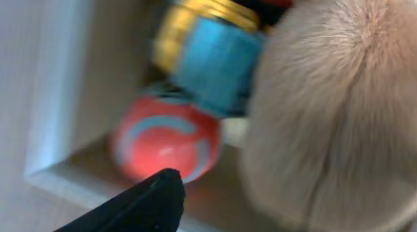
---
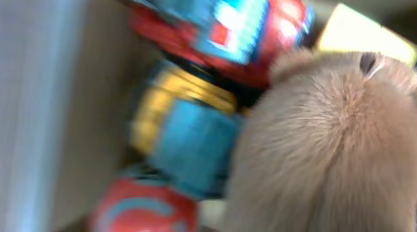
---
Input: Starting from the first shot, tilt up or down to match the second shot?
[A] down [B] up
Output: B
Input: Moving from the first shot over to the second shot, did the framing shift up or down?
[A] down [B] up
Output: B
